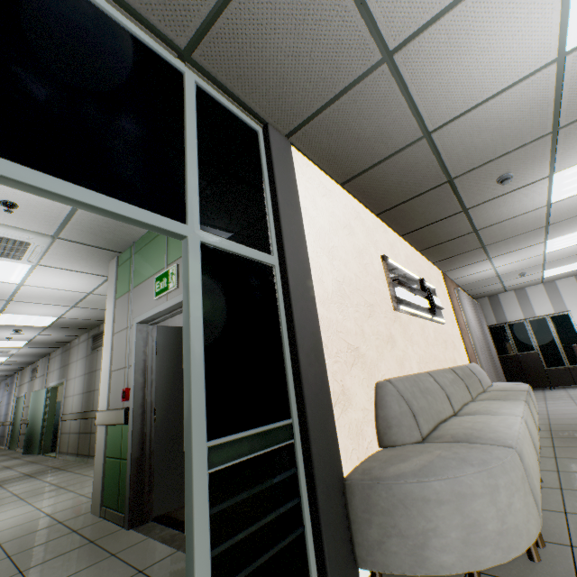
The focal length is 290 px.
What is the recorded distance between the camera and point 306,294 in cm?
214

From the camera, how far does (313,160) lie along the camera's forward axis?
116 inches

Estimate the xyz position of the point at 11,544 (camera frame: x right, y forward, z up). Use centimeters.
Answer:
(-278, 290, -257)

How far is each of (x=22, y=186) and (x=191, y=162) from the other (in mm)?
865

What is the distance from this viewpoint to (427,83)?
2.30m

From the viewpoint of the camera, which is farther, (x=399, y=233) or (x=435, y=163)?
(x=399, y=233)

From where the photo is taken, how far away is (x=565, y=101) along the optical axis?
264 centimetres

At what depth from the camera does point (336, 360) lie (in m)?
2.24

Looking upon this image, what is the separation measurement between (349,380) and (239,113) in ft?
7.55

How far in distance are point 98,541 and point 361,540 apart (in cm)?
261

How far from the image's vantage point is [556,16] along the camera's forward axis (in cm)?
196

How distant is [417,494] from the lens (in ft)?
5.20

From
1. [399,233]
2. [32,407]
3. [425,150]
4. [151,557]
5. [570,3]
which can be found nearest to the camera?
[570,3]

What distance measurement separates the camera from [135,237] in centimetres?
390

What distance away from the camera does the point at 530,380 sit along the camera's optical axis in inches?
358

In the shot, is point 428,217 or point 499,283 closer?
point 428,217

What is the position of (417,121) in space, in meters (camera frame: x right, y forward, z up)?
(1.19, 2.66, 1.54)

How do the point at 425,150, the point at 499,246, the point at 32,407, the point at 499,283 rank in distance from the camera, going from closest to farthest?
the point at 425,150
the point at 499,246
the point at 499,283
the point at 32,407

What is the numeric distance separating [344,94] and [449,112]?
3.40 feet

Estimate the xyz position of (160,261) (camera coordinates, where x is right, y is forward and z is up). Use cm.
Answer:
(-151, 341, 31)

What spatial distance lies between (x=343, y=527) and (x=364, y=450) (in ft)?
1.86

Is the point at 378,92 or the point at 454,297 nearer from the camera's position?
the point at 378,92

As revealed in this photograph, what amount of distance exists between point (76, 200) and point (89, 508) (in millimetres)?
4288
